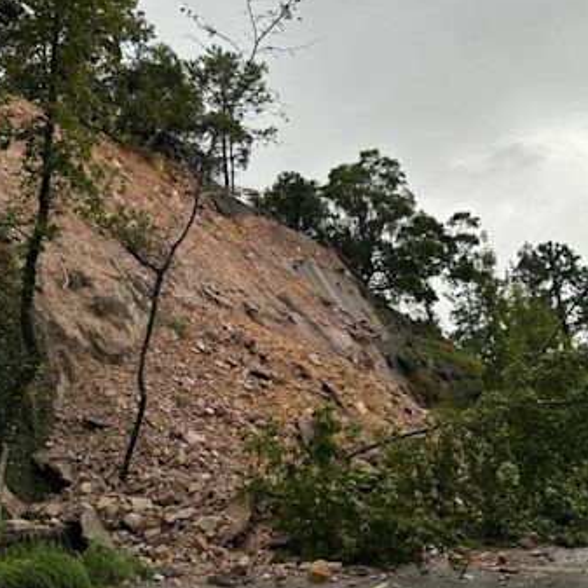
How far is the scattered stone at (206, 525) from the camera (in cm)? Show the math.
Endpoints: (198, 517), (217, 530)
Physical size ≈ 33.4 cm
Size in pixels = √((217 − 198)² + (530 − 517)²) = 23 px
Focal length ≈ 710 px
Distance from the camera = focal length × physical size / size in pixels = 710 × 33.4 / 23 = 1031.0 cm
